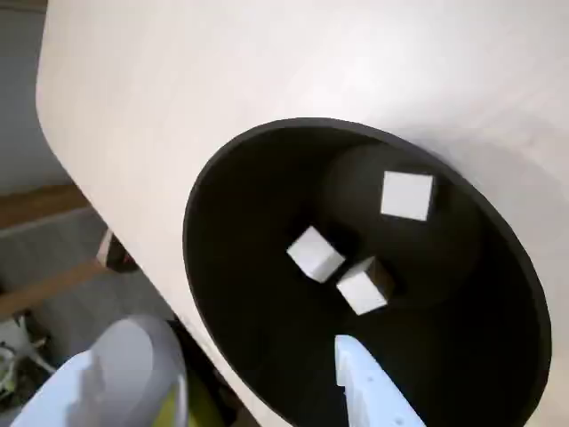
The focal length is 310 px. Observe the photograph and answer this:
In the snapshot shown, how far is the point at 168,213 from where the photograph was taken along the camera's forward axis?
260 millimetres

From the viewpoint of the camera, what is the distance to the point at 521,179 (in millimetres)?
134

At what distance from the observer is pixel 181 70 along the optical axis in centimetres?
21.2

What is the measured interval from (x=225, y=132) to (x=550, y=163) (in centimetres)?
17.0

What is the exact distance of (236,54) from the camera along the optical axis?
0.615ft

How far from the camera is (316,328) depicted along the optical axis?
0.18 m

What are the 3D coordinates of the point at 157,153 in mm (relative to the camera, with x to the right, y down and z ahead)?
(-81, -64, 247)

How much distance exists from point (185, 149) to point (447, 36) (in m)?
0.17

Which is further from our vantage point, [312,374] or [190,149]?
[190,149]

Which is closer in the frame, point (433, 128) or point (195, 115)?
point (433, 128)

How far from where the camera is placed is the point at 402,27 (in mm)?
141

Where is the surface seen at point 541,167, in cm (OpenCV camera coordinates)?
(12.0, -2.8, 13.0)

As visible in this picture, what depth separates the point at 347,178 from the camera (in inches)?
6.89

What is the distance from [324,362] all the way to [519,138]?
138mm

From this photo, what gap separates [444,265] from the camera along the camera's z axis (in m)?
0.16

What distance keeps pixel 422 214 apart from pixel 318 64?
3.73 inches

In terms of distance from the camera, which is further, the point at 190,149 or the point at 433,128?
the point at 190,149

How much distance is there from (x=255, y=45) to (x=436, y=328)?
18.4 centimetres

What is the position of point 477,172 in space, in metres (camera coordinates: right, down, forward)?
(0.100, -0.028, 0.142)

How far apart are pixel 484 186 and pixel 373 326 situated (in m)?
0.09

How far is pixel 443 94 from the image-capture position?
0.460ft
